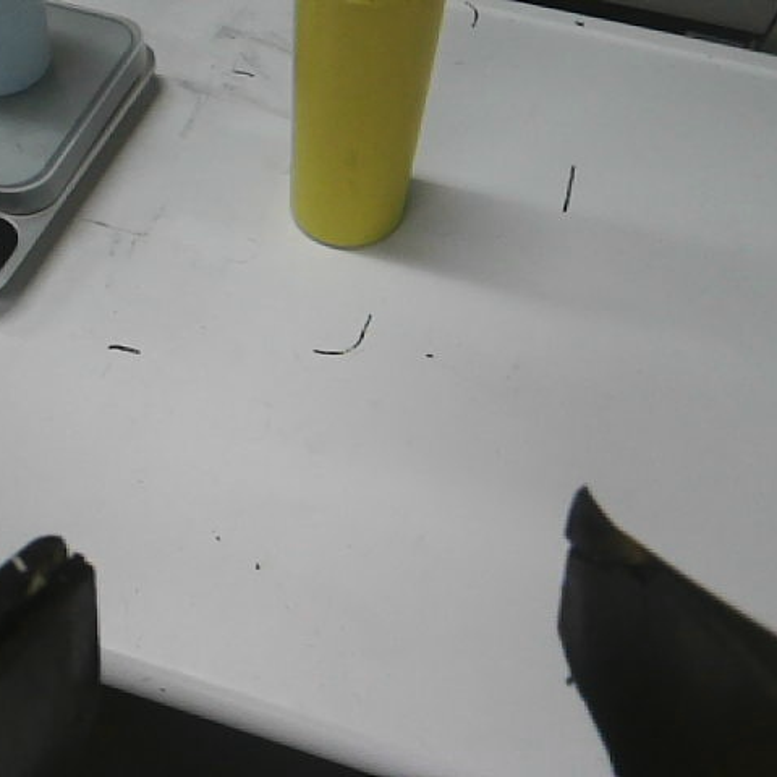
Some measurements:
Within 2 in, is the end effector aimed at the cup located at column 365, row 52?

nope

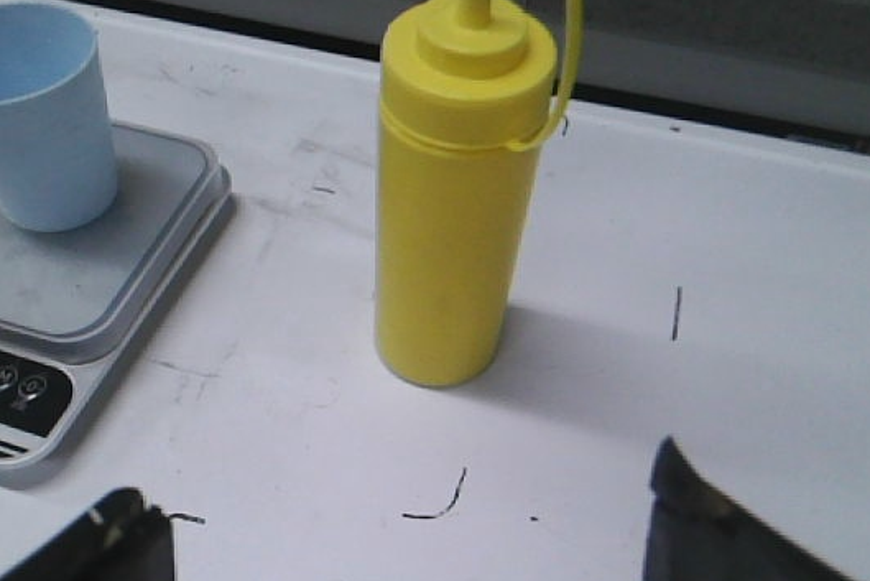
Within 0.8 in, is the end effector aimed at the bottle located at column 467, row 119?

nope

